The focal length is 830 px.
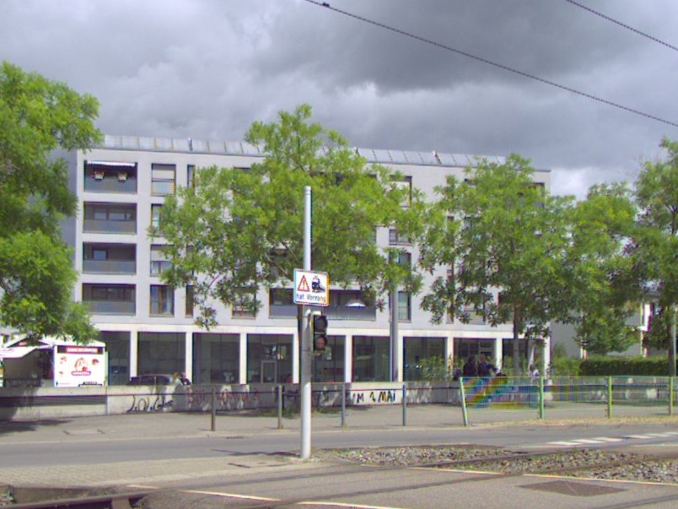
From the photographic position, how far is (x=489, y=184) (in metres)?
27.7

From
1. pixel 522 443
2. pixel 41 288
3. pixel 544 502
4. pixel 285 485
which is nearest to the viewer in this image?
pixel 544 502

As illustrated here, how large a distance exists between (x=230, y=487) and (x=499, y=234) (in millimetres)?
18534

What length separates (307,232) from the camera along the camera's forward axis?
19.6 m

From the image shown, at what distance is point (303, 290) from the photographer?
1272 centimetres

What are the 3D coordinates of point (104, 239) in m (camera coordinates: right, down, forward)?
(-17.11, -1.16, 59.22)

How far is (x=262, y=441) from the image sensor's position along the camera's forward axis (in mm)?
14122

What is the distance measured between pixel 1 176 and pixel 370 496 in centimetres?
1244

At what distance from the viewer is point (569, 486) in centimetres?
951

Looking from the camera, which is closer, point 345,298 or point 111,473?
point 111,473

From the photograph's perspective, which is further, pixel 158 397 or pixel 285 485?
pixel 158 397

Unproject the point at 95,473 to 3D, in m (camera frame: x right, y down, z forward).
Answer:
(-3.09, 2.66, 10.05)

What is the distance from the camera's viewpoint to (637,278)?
3372 cm

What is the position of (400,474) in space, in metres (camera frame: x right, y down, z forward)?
(0.75, 2.60, 10.19)

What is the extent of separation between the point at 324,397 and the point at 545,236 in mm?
8013

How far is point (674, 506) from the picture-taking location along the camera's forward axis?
27.3 feet

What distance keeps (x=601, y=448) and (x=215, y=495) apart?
7.69 metres

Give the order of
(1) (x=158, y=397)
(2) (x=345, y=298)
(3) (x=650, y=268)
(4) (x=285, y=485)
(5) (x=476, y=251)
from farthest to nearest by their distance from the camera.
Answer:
1. (2) (x=345, y=298)
2. (3) (x=650, y=268)
3. (5) (x=476, y=251)
4. (1) (x=158, y=397)
5. (4) (x=285, y=485)

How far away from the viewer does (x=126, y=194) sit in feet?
191

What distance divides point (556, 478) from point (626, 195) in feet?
74.1

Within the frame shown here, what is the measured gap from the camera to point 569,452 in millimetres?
13690

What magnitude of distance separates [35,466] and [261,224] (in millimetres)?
11893

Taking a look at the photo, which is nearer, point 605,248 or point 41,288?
point 41,288
